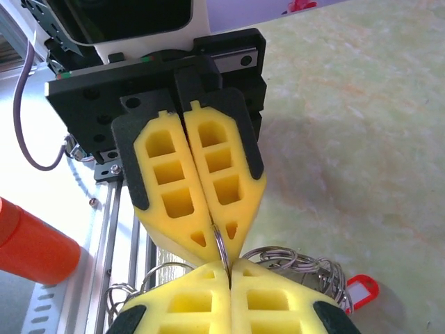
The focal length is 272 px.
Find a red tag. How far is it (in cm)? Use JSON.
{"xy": [359, 288], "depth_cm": 23.1}
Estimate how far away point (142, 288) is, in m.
0.269
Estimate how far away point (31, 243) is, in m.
0.243
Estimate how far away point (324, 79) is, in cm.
40.5
